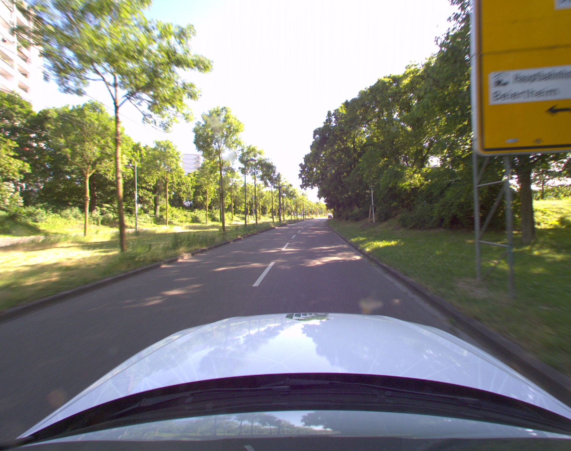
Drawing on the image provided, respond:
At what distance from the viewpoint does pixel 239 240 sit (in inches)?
664

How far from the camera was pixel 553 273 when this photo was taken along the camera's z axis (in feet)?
15.5

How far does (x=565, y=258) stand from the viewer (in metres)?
6.14

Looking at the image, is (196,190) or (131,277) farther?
(196,190)

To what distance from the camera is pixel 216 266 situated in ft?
27.1

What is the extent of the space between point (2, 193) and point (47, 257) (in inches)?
718

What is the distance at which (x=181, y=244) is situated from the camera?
1130 centimetres

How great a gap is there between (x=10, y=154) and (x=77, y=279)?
970 inches

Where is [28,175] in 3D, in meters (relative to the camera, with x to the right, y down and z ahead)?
(-24.82, -4.82, 27.17)

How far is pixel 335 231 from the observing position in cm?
2245

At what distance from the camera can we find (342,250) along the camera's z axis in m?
11.4

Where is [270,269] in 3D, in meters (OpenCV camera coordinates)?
(-0.42, 1.24, 7.69)

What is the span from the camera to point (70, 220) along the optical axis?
98.5ft

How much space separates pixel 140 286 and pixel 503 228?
14.8m

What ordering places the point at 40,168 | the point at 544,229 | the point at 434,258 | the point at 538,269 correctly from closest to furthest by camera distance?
the point at 538,269 < the point at 434,258 < the point at 544,229 < the point at 40,168

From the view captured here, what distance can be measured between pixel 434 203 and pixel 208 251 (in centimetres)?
1205

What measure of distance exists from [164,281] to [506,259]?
8.34 m

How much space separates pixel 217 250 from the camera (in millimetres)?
12079

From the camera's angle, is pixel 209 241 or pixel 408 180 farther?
pixel 408 180

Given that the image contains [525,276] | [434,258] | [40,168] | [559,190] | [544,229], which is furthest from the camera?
[559,190]

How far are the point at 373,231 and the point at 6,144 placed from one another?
1131 inches

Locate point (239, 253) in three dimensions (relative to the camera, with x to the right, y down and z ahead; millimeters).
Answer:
(-1839, 1109, 10943)

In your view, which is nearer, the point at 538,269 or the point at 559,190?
the point at 538,269
